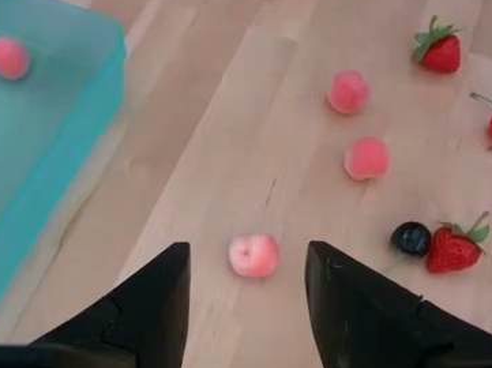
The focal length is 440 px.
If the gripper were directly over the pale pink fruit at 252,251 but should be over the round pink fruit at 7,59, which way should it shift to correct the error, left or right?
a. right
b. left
b
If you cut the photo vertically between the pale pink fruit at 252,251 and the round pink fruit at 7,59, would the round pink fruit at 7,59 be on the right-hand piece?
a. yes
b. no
b
